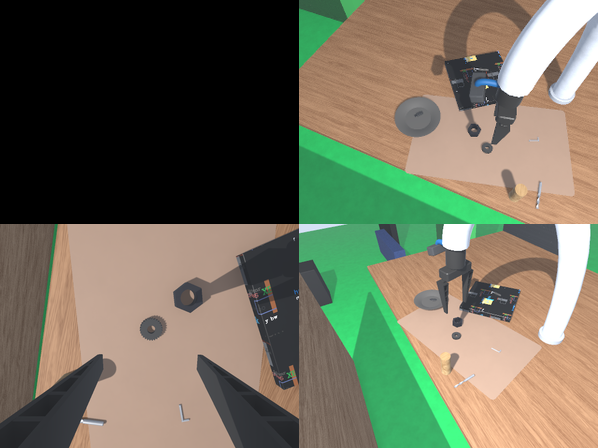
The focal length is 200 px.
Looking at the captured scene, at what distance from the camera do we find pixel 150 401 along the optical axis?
0.351 meters

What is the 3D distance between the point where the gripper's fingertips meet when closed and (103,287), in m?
0.176

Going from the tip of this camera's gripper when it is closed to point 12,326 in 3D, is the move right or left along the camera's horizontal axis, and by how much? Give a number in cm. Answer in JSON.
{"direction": "left", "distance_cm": 55.2}

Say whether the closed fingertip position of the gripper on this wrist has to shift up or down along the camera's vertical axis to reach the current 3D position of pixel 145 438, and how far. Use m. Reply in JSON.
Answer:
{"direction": "down", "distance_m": 0.165}

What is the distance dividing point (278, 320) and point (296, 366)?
8.4cm

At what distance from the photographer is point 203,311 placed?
1.040 feet

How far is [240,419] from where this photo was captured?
0.095 m

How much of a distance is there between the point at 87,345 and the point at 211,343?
0.202m

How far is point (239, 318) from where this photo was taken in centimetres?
32.1

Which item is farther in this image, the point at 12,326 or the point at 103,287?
the point at 12,326

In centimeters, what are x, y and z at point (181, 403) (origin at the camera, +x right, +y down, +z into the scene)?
(5.5, 11.8, 35.3)

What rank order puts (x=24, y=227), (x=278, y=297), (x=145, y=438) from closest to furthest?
(x=278, y=297) < (x=145, y=438) < (x=24, y=227)

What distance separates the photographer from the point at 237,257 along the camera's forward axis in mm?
296

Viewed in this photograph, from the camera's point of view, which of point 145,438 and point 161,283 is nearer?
point 161,283

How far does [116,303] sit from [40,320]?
0.882 meters

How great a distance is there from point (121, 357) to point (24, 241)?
0.723 metres

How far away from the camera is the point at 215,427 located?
0.364 meters

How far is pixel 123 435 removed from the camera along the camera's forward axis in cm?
36.5

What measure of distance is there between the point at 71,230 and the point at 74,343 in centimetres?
16.7

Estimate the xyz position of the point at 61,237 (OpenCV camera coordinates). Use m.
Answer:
(-0.126, -0.142, 0.290)

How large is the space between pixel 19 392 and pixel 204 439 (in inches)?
37.98

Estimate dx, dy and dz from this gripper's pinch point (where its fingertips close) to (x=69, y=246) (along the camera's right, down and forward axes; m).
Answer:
(-0.116, -0.152, 0.116)

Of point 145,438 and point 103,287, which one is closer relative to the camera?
point 103,287

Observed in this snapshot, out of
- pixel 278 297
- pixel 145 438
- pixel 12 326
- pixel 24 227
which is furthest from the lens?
pixel 12 326

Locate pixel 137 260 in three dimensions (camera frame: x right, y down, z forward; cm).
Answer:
(-1.8, -11.1, 29.8)

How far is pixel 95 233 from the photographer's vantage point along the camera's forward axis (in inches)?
11.39

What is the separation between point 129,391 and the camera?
34.6cm
